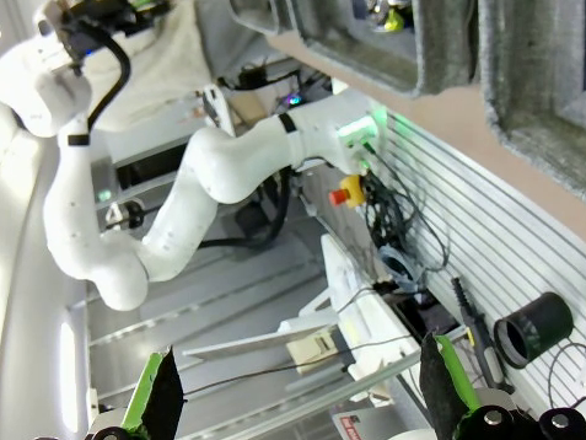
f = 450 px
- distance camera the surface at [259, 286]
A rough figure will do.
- ~13 ft.
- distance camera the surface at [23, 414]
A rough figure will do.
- ~7 ft.
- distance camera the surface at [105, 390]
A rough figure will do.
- ~10 ft.
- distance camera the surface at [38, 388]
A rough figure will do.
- ~8 ft.
